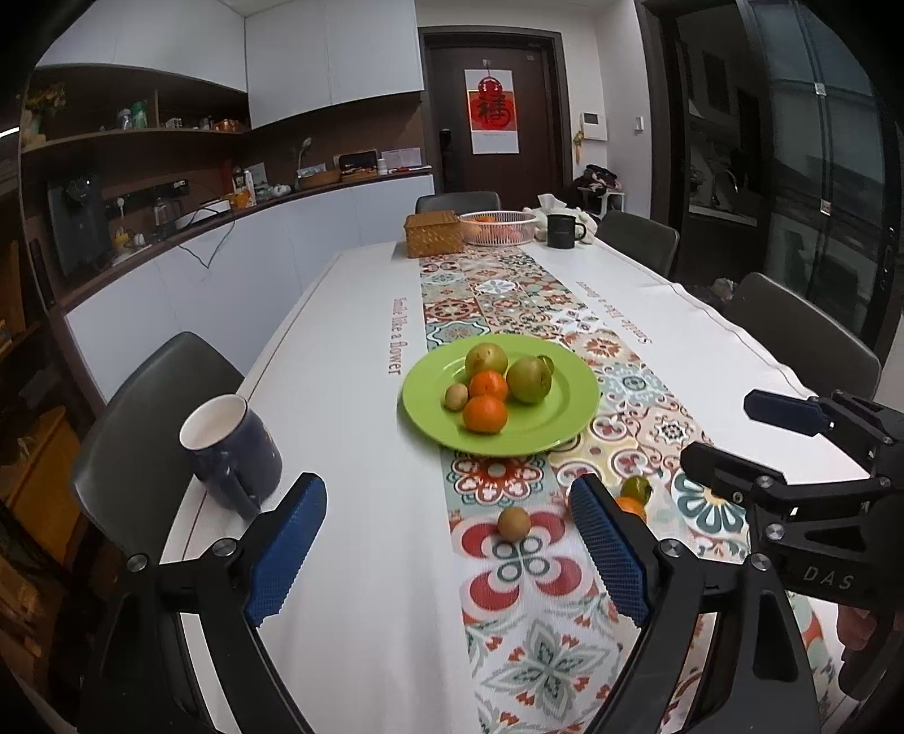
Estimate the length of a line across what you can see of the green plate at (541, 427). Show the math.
Physical size ≈ 21.5 cm
Opposite edges: (402, 395), (599, 395)
Size in the image = 599 − 402 = 197 px
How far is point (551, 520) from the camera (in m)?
0.26
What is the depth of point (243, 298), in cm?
125.6
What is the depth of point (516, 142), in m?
1.98
